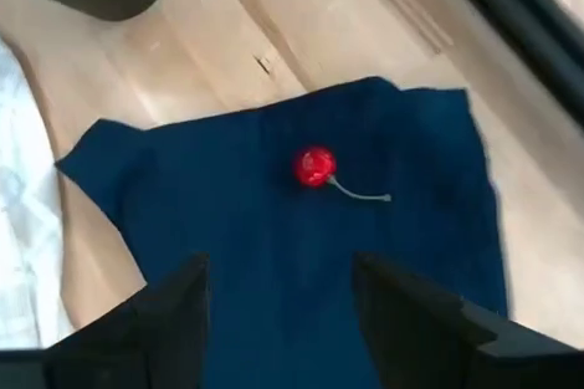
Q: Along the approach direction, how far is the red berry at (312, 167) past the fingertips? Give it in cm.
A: About 11.1 centimetres
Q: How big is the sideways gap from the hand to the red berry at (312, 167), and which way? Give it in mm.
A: Right: 23 millimetres
